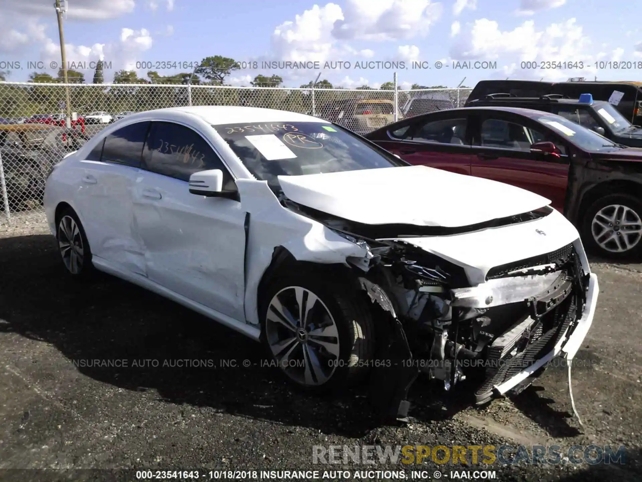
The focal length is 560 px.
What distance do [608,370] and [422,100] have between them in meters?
12.3

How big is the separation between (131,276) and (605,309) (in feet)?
13.2

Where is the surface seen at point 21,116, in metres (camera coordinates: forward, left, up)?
(9.11, 4.85, 2.01)

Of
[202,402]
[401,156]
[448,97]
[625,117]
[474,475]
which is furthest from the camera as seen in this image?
[448,97]

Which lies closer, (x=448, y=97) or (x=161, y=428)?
(x=161, y=428)

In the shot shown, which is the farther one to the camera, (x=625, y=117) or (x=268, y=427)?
(x=625, y=117)

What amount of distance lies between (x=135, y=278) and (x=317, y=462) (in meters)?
2.44

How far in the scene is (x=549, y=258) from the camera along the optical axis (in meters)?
3.22

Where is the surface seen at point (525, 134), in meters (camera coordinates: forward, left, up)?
(6.74, -2.46, 1.27)

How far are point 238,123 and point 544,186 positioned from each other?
3.96 m

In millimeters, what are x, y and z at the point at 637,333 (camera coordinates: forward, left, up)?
(4316, -2431, -708)

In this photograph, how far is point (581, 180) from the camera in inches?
247

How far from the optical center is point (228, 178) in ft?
12.1

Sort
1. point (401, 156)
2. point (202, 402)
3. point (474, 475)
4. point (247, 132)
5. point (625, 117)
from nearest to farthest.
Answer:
point (474, 475)
point (202, 402)
point (247, 132)
point (401, 156)
point (625, 117)

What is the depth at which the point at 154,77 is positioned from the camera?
39.6ft

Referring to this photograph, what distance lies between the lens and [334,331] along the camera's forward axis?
10.1ft

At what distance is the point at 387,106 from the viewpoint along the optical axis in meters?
13.6

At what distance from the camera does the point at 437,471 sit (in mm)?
2717

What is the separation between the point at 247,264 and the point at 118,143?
2063mm

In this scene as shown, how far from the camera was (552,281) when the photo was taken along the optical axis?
10.6ft

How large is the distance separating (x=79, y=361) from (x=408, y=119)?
5.34m

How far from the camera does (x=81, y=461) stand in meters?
2.81

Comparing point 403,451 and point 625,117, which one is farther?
point 625,117
